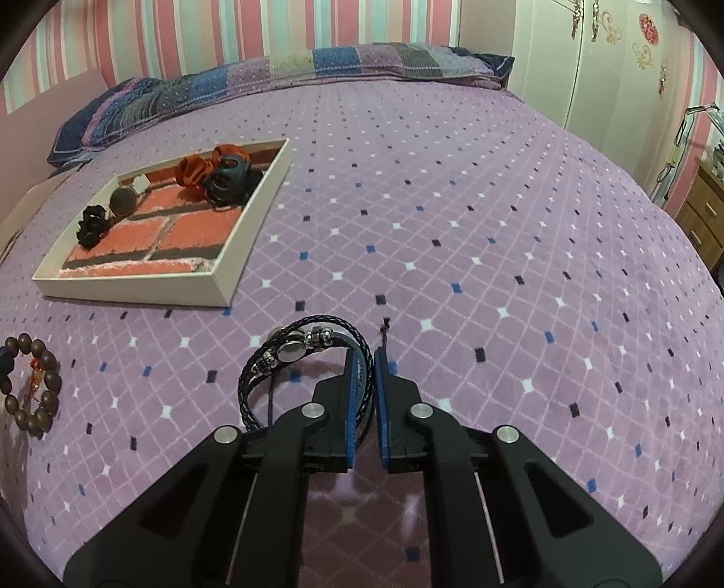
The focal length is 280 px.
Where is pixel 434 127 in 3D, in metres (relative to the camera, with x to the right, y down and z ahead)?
(0.129, -0.282, 0.420)

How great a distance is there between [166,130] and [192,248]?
72.7 cm

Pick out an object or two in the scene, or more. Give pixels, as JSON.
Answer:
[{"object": "black braided bracelet", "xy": [290, 358]}]

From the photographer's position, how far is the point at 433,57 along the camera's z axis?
845mm

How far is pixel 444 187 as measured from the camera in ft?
0.918

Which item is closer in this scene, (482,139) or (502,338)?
(502,338)

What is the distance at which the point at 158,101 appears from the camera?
71.2 centimetres

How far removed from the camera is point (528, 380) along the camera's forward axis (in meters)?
0.135

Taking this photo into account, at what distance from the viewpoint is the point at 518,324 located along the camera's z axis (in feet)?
0.530

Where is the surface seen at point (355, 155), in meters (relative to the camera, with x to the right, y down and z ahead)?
(-0.007, -0.173, 0.337)

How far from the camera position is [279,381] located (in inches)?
5.72

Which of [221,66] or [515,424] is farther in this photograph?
[221,66]

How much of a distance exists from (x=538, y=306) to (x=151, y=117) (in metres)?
1.315

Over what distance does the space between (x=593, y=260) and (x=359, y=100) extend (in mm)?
598

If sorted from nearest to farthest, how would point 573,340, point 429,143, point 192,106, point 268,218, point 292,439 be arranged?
point 292,439, point 573,340, point 268,218, point 429,143, point 192,106

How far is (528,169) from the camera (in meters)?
0.326

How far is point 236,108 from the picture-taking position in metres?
0.618

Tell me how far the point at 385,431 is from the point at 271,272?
0.538 feet
